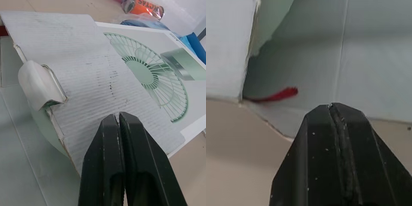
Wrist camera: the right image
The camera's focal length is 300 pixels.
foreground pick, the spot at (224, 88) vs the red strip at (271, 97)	spot at (224, 88)
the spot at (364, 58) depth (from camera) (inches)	6.5
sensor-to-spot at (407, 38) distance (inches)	6.1
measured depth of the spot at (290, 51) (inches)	7.3
